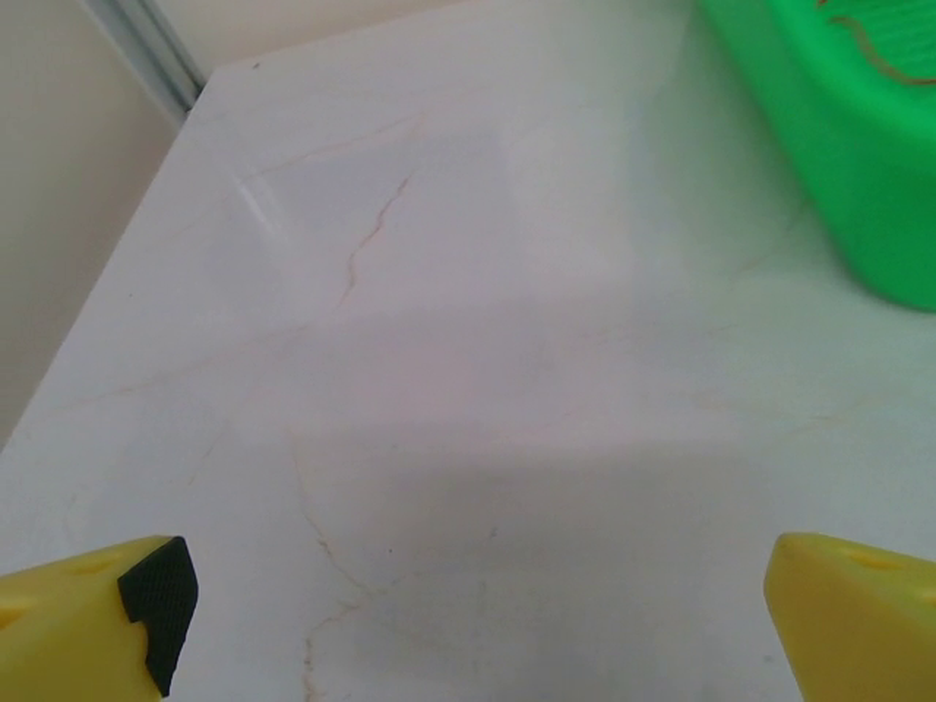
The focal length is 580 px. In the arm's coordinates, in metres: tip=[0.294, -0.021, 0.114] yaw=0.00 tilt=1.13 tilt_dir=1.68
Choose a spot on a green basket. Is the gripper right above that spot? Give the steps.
Green basket: pixel (827, 69)
Spot straight below the gripper: (558, 672)
Gap right in the image ≈ 0.097 m
Gap up in the image ≈ 0.122 m
Image right, in the arm's axes = (cos(yaw), sin(yaw)) = (cos(0.00), sin(0.00)) = (1.000, 0.000)
Image up, in the arm's axes = (-sin(yaw), cos(yaw)) = (0.000, 1.000)
Move = gap right · image right + gap up · image up = 0.097 · (1.000, 0.000) + 0.122 · (0.000, 1.000) = (0.097, 0.122) m
Goal = tip + move = (0.294, -0.021) + (0.097, 0.122) = (0.391, 0.101) m
Distance to move = √(0.097² + 0.122²) = 0.156 m
Lined up (within 0.02 m)? 0.156 ≥ 0.02, so no
